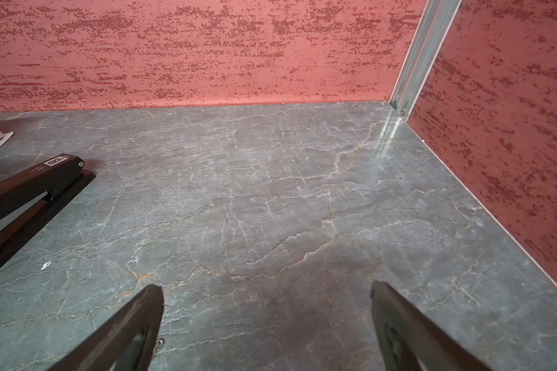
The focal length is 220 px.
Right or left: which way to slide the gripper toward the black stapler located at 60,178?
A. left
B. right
A. left
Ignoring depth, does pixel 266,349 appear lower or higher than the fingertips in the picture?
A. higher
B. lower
B. lower
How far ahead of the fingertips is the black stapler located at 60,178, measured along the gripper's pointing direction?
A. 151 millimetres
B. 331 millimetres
A. 151 millimetres
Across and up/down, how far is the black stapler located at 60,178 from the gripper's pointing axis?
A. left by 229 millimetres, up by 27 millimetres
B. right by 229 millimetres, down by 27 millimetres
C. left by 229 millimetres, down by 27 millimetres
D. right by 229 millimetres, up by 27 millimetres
C. left by 229 millimetres, down by 27 millimetres
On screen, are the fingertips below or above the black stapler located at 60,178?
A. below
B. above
A. below
